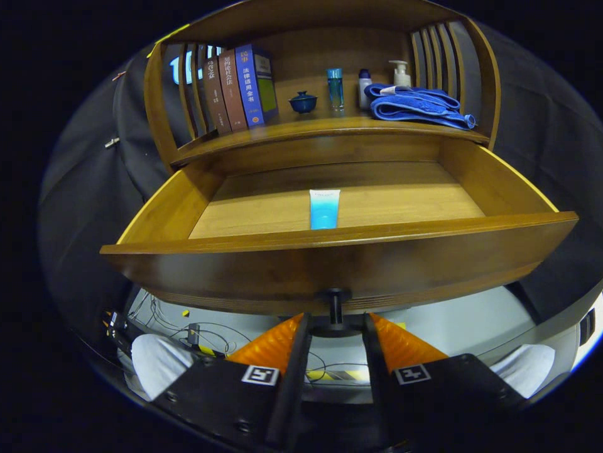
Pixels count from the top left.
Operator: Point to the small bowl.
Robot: (303, 102)
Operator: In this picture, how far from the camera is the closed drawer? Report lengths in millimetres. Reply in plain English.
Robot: I can't spot any closed drawer.
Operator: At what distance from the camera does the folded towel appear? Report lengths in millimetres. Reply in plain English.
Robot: The folded towel has a depth from the camera of 224 mm.
